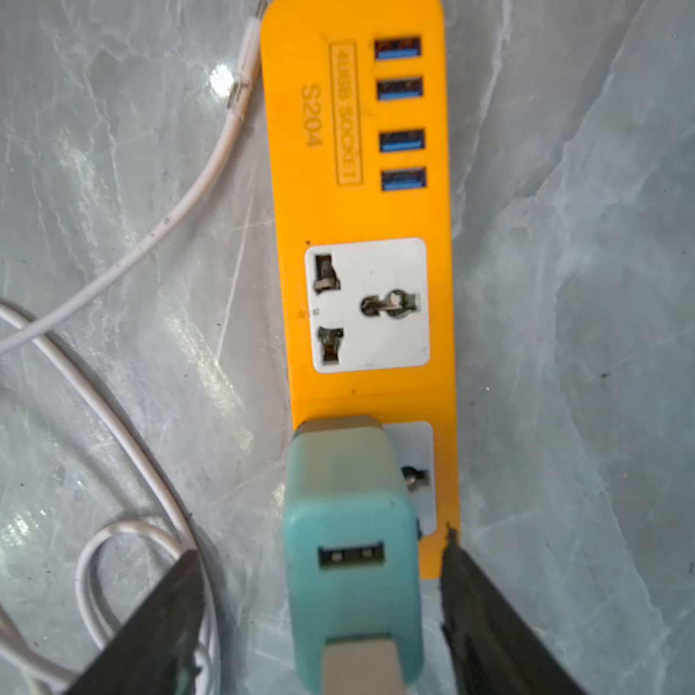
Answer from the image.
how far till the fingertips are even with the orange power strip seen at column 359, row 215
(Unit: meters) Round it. ~0.05 meters
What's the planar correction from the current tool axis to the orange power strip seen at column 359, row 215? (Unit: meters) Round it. right by 0.01 meters, then up by 0.07 meters
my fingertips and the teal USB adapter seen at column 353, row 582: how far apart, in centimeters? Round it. ~2 centimeters
